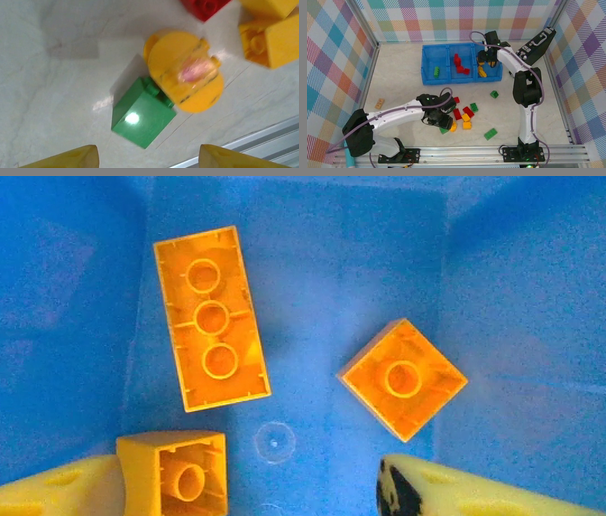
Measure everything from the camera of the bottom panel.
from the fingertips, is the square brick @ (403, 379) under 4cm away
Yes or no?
no
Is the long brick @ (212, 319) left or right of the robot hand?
left
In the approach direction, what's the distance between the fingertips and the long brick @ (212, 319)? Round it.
8cm
